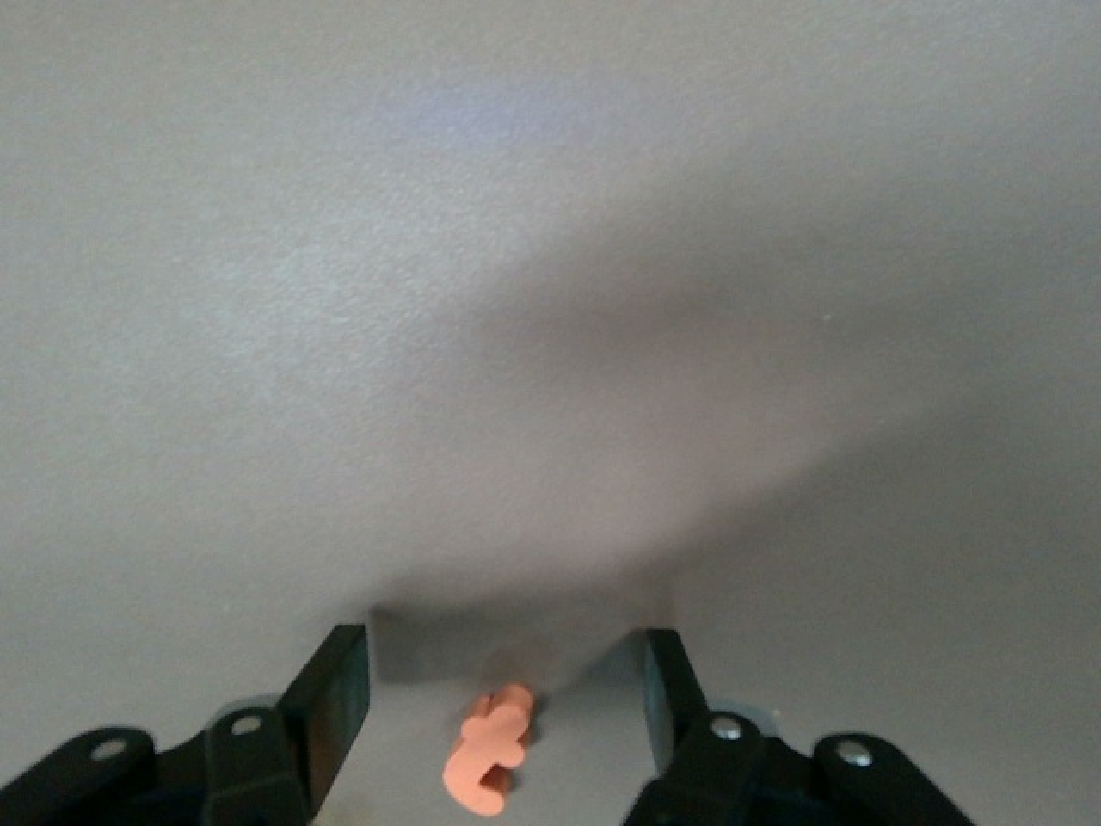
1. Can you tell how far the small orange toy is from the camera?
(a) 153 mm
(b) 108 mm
a
